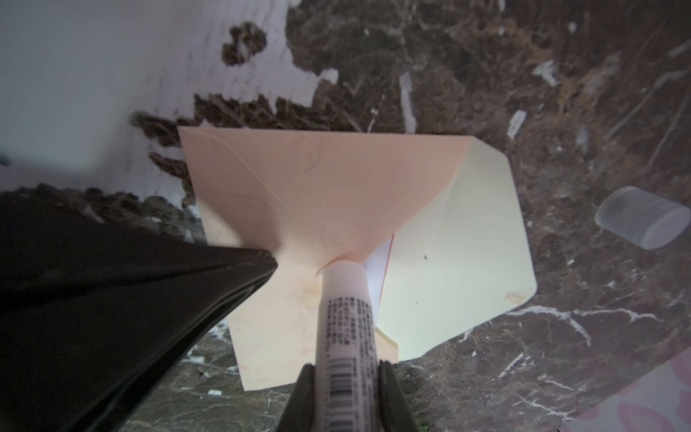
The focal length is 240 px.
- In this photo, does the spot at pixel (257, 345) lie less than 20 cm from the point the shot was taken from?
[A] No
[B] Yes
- [B] Yes
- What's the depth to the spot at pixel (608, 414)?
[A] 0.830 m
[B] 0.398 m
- [B] 0.398 m
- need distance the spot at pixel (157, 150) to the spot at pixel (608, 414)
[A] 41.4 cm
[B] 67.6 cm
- [B] 67.6 cm
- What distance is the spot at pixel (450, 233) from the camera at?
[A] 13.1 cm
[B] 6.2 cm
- [A] 13.1 cm
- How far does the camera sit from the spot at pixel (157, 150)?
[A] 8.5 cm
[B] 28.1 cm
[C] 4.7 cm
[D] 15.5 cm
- [A] 8.5 cm
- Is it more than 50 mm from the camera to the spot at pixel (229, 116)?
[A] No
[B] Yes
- [B] Yes
